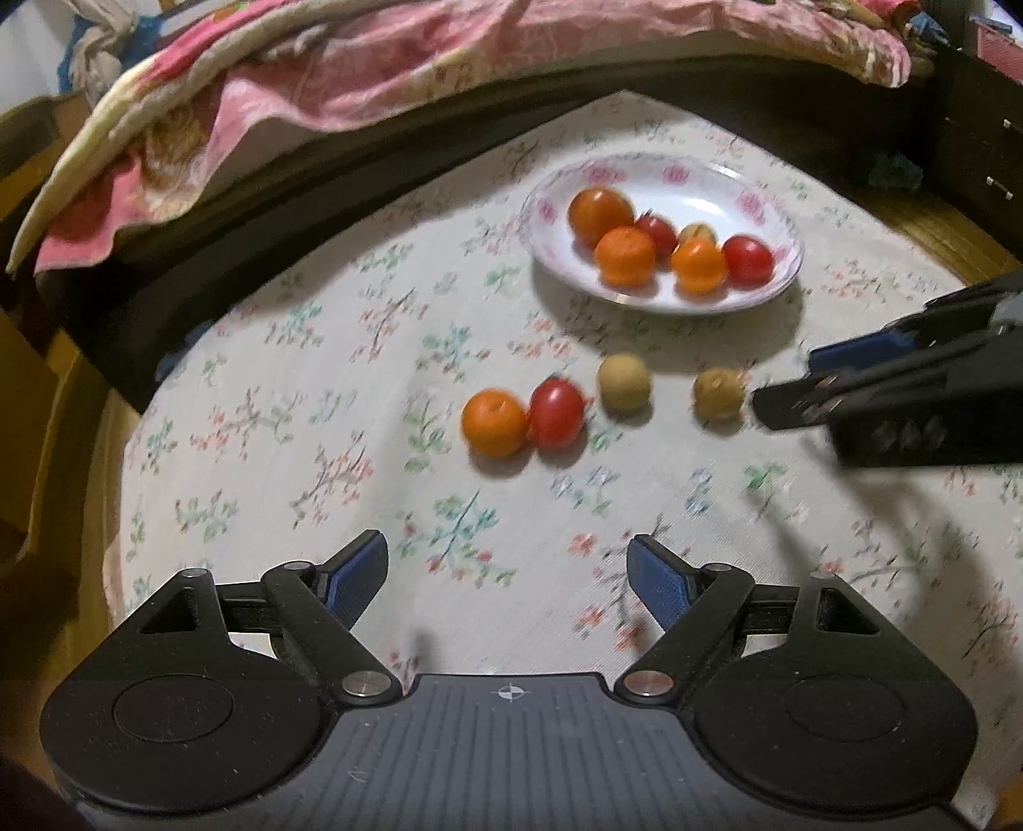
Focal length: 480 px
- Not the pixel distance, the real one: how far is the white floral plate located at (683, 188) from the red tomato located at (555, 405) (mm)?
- roughly 229 mm
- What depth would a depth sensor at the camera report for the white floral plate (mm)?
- About 316 mm from the camera.
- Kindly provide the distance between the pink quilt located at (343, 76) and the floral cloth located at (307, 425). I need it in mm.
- Approximately 271 mm.
